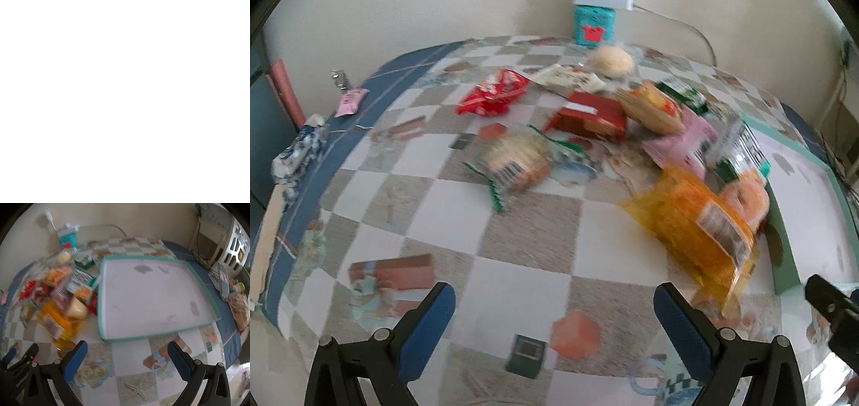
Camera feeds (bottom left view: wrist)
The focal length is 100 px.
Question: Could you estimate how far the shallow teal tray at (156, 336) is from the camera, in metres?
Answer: Approx. 0.15 m.

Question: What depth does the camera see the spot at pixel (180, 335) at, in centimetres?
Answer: Approx. 17 cm.

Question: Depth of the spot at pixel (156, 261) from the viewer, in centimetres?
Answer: Approx. 27 cm.

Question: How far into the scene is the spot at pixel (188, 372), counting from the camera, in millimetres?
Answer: Approx. 54 mm.

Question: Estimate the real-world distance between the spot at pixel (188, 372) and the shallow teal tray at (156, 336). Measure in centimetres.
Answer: Approx. 10 cm.

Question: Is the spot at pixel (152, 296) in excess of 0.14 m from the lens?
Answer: Yes.

